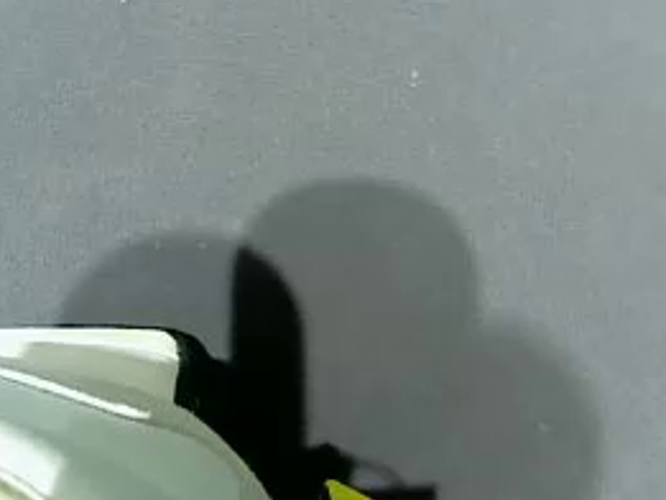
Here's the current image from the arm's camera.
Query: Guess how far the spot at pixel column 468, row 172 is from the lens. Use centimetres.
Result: 16.2
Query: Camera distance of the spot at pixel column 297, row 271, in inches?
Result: 6.0
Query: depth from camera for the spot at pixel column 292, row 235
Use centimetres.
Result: 15.4
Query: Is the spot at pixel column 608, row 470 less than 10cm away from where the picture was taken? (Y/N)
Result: N
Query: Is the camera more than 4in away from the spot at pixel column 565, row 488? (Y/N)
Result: Y
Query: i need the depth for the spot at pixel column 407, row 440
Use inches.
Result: 5.9
